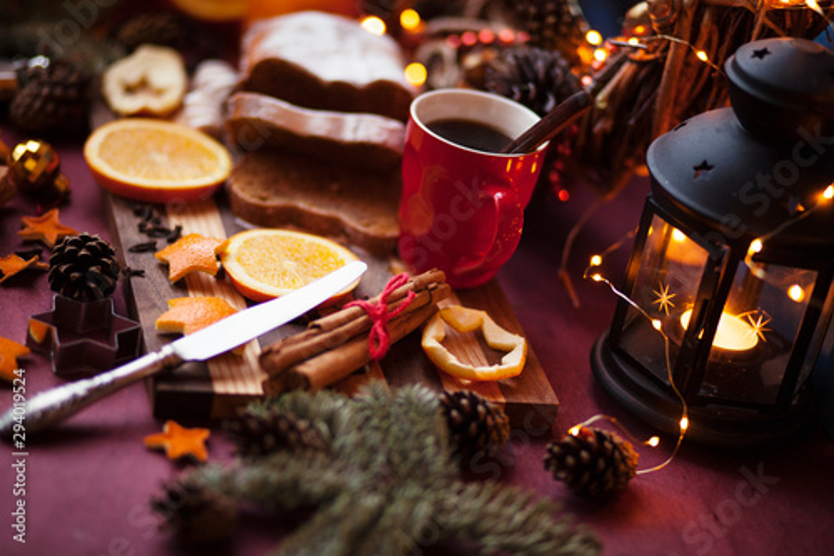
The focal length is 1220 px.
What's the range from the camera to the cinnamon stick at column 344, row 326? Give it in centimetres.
53.1 centimetres.
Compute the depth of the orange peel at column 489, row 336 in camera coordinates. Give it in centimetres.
56.8 centimetres.
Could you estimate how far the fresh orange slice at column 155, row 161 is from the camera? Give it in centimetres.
62.8 centimetres.
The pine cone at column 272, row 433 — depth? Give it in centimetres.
46.9 centimetres.
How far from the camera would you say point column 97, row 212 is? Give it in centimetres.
62.5 centimetres.
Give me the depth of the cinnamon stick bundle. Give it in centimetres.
52.7 centimetres.
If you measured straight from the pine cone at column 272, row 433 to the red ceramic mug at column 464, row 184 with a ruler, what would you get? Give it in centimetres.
16.1 centimetres.
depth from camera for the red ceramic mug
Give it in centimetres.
56.5 centimetres.
